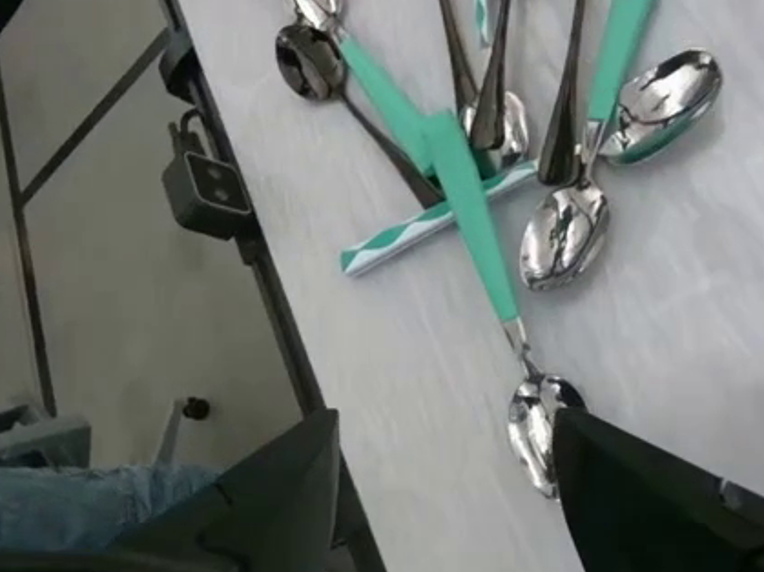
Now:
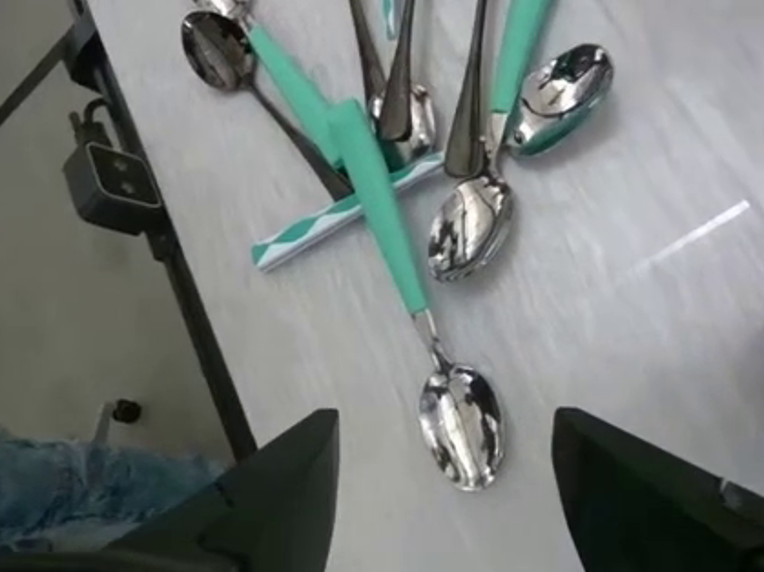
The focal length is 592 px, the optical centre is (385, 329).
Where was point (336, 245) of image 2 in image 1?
[425, 251]
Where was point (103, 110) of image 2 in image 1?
[196, 120]
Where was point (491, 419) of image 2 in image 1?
hidden
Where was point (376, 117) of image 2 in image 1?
[468, 126]
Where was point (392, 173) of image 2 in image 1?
[485, 182]
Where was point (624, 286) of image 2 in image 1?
[727, 297]
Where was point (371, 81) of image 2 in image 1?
[462, 90]
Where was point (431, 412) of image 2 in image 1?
[521, 422]
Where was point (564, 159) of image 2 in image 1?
[664, 165]
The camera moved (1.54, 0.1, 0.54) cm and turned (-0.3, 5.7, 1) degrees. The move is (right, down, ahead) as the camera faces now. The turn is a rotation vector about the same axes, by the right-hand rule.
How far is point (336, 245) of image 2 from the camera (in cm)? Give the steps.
Match in image 1: (425, 251)
Lens distortion: small
Without the rotation = (425, 251) rotated by (0.3, -5.7, -1) degrees = (365, 248)
Shift in x = 365 - 336 = 29 px
Pixels from centre = 365 - 385 = -20 px
Depth = (focal length · move right - pixels from centre · move ahead) / shift = (592 · 1.54 - (-20) · 0.54) / 29 = (911.68 - (-10.8)) / 29 = 922.48 / 29 = 31.8 cm
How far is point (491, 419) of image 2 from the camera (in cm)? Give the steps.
Match in image 1: hidden, so can't triangulate
Depth by eye ≈ 26.4 cm
